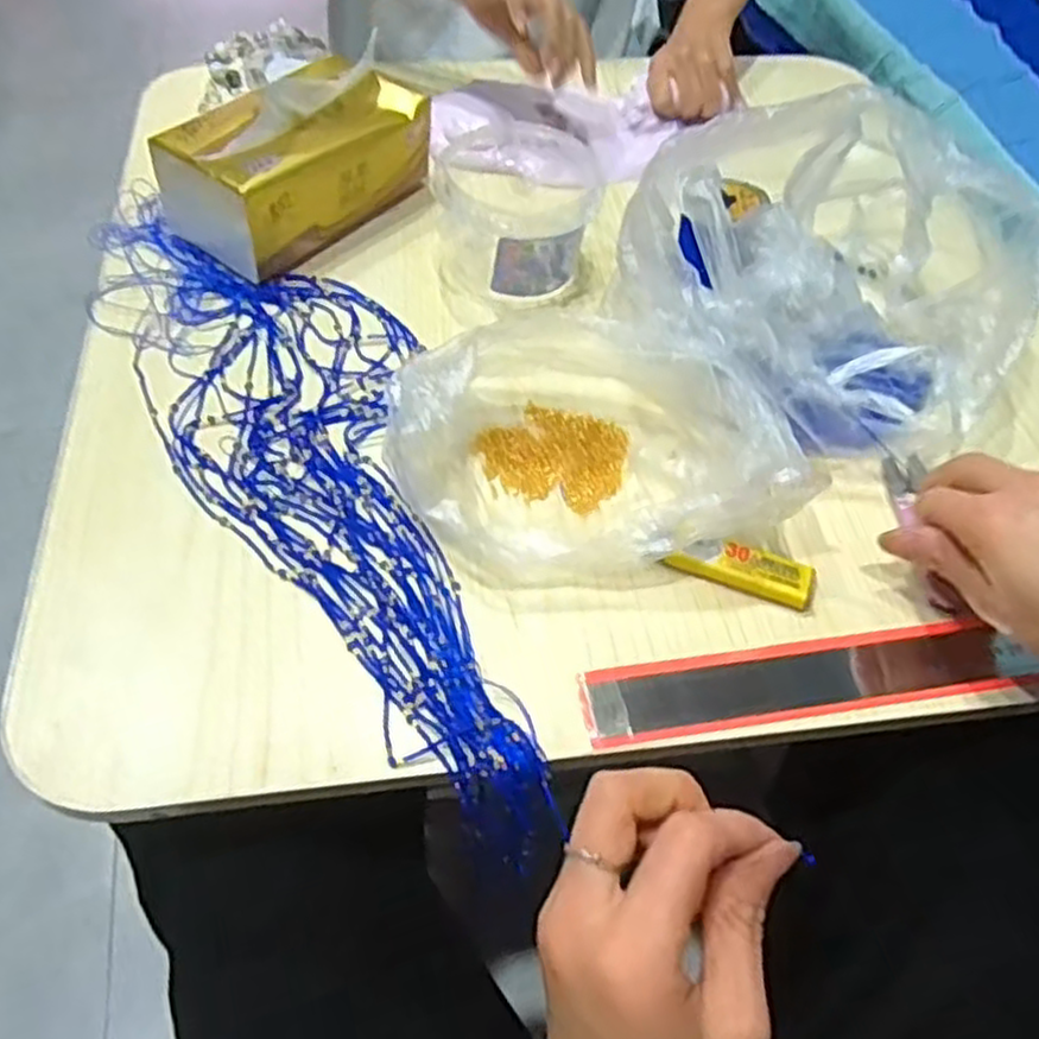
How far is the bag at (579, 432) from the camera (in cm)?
42.1
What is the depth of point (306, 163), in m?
0.50
